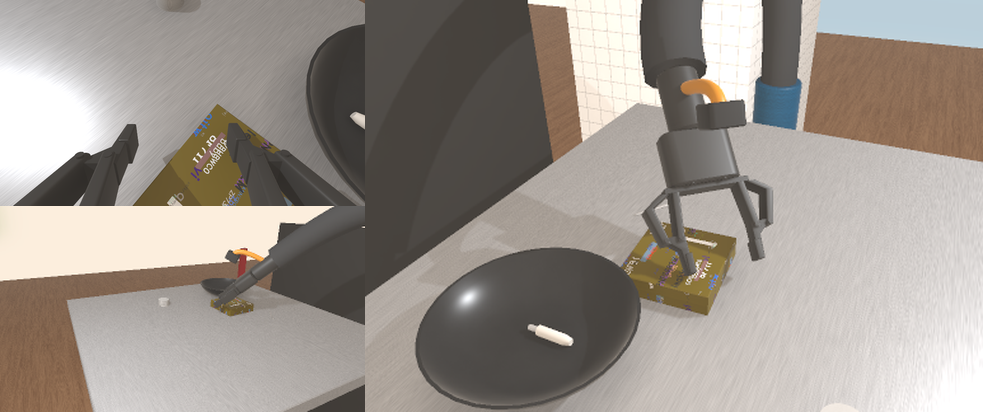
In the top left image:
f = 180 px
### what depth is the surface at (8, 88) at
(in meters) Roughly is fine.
approximately 0.18 meters

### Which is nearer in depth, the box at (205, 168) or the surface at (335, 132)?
the box at (205, 168)

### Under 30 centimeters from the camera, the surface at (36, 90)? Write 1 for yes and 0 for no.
1

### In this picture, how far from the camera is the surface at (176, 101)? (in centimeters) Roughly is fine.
approximately 18 centimeters

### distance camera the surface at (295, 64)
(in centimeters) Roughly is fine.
approximately 20 centimeters

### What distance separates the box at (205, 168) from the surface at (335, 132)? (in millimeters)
approximately 131 millimeters

